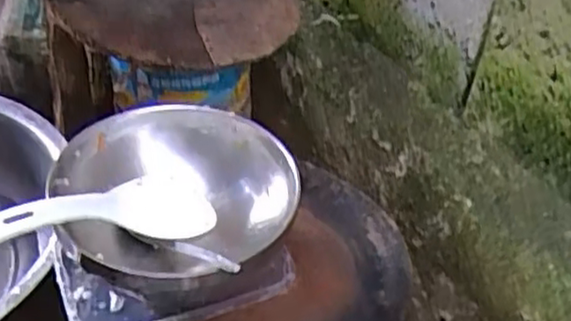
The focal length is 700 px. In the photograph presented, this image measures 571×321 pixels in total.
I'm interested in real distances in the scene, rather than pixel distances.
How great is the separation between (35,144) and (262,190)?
338 millimetres

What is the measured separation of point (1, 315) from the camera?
1.808 feet

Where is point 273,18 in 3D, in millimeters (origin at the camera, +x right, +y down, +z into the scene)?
(-11, -135, 671)

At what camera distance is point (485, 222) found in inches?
24.22

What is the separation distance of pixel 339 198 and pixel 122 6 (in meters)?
0.275

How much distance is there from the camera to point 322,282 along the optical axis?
1.764 ft

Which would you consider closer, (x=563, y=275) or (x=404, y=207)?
(x=563, y=275)

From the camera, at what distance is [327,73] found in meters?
0.758

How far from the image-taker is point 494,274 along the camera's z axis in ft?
1.989

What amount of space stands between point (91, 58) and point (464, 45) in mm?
461

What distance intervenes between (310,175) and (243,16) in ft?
0.546

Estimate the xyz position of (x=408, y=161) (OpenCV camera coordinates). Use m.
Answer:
(0.118, 0.001, 0.679)

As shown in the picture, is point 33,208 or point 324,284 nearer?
point 33,208

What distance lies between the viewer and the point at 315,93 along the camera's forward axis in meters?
0.769

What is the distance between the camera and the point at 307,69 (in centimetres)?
77.7

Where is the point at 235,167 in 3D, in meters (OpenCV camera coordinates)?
(-0.039, 0.006, 0.551)

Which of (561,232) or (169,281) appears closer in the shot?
(169,281)

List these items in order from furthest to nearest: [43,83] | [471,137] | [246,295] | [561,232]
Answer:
[43,83] → [471,137] → [561,232] → [246,295]

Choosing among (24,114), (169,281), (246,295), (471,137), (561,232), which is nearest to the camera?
(169,281)

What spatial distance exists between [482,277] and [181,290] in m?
0.297

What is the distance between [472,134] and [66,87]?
0.460 metres

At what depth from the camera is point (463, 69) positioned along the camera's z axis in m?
0.663

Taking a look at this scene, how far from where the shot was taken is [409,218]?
2.255 feet
